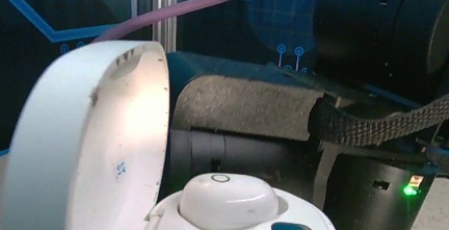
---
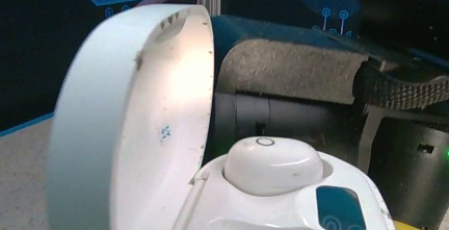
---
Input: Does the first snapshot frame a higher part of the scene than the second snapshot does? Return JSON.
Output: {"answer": "yes"}
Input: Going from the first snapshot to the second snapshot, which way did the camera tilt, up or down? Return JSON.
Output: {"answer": "down"}
